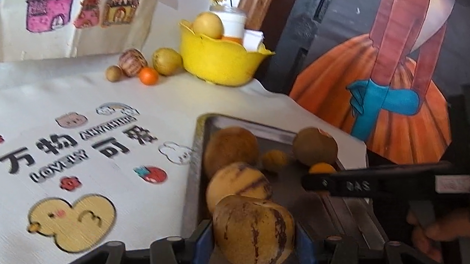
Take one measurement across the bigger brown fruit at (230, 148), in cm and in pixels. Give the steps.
Physical size: about 5.5 cm
Endpoints: (203, 157), (257, 141)
Size in the image = sqrt((257 - 203)^2 + (157 - 141)^2) = 56 px
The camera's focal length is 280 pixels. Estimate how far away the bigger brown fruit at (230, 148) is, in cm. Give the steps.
Distance from the camera = focal length * physical size / size in the image = 280 * 5.5 / 56 = 27.5 cm
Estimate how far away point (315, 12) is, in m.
0.76
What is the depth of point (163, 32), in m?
0.52
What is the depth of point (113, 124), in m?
0.29
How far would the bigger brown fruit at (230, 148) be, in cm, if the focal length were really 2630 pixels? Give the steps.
Distance from the camera = focal length * physical size / size in the image = 2630 * 5.5 / 56 = 258.3 cm
